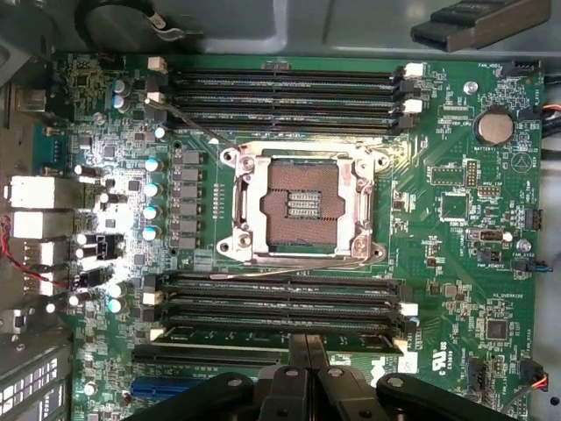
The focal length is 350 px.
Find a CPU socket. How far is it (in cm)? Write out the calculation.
Pixel: (302, 196)
Edge pixels: (232, 202), (371, 207)
Size in pixels = sqrt((371 - 232)**2 + (207 - 202)**2) = 139 px
Real size ~ 8.4 cm
Depth = focal length * real size / size in pixels = 350 * 8.4 / 139 = 21.2 cm
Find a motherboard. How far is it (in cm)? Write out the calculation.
Pixel: (349, 201)
Edge pixels: (71, 237), (537, 242)
Size in pixels = sqrt((537 - 71)**2 + (242 - 237)**2) = 466 px
Real size ~ 29.0 cm
Depth = focal length * real size / size in pixels = 350 * 29.0 / 466 = 21.8 cm
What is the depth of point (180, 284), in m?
0.215
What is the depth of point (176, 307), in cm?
21.2
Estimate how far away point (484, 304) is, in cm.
20.9
